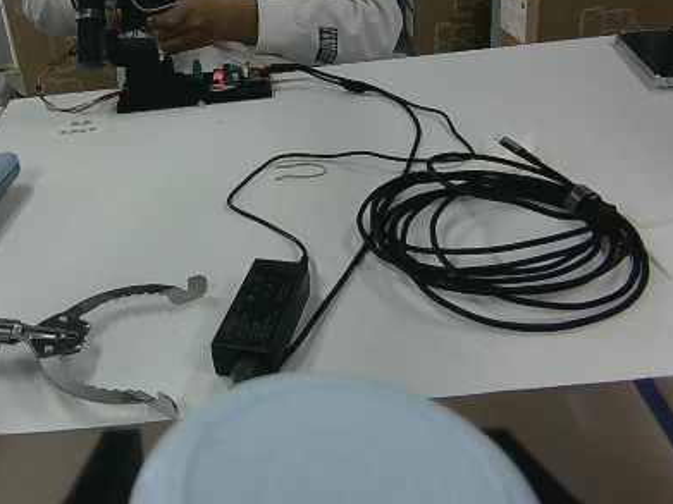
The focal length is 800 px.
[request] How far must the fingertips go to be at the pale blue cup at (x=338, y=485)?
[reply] 0.046 m
